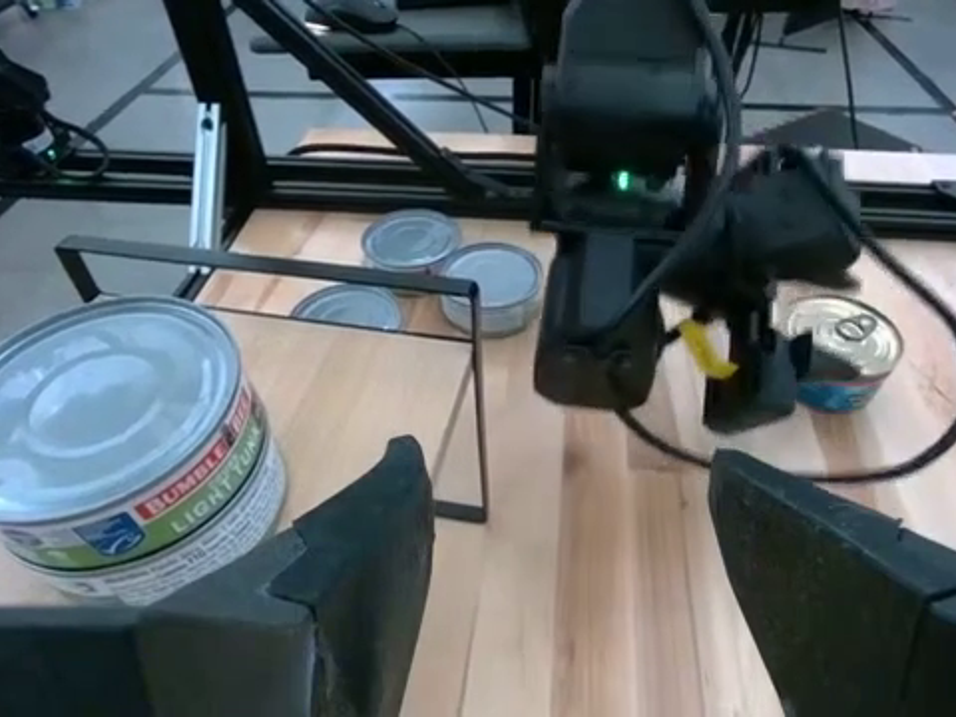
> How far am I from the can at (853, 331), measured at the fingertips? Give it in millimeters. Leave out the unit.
421
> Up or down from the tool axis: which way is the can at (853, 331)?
down
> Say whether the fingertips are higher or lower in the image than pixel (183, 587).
higher
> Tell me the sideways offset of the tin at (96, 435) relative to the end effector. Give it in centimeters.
left 13.3
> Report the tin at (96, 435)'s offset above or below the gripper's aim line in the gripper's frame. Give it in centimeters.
down 2.9
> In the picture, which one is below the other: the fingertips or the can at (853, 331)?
the fingertips
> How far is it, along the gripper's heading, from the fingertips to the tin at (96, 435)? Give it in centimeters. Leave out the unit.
7.0
